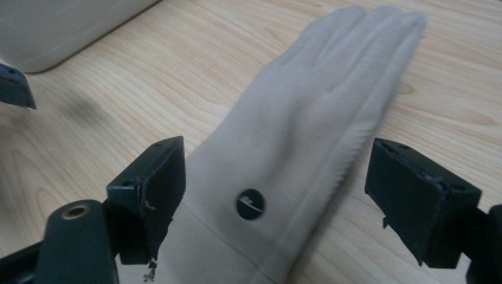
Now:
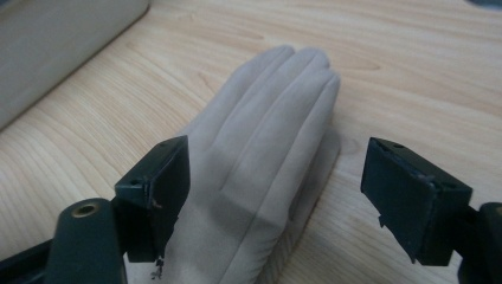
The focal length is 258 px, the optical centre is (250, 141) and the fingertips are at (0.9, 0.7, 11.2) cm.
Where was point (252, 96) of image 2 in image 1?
[331, 48]
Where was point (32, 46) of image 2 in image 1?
out of view
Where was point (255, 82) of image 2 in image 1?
[332, 37]
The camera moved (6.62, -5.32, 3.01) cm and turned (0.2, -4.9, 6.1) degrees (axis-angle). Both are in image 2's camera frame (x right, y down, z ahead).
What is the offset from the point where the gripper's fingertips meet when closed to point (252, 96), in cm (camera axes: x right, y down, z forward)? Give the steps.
Match in image 1: (331, 48)
Lens distortion: small
Corrected for the turn = (331, 48) rotated by (-0.2, 4.9, -6.1) degrees = (345, 37)
Disparity in x = 345 − 252 = 93 px
Pixels from centre = 345 − 250 = 95 px
Depth = (focal length × move right − pixels from centre × move ahead) ÷ disparity = (258 × 6.62 − 95 × 3.01) ÷ 93 = (1707.96 − 285.95) ÷ 93 = 1422.01 ÷ 93 = 15.3 cm
Right of the camera = (x − centre x) × depth ÷ focal length = (252 − 250) × 15.3 ÷ 258 = 0.1 cm
Down from the camera = (y − centre y) × depth ÷ focal length = (96 − 141) × 15.3 ÷ 258 = -2.7 cm
Offset = (right, down, depth) − fingertips = (0.1, -2.7, 15.3) − (0.9, 0.7, 11.2) = (-0.8, -3.4, 4.1) cm
If I closed now, would that point be between the fingertips? no
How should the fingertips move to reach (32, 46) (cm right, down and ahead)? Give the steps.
Match in image 1: out of view, so can't triangulate
Depth ≈ 22.9 cm
Right of the camera ≈ -19.5 cm
Down from the camera ≈ -8.5 cm
Offset = (right, down, depth) − fingertips = (-19.5, -8.5, 22.9) − (0.9, 0.7, 11.2) = (-20.4, -9.2, 11.7) cm
If I closed now, would that point be between the fingertips? no
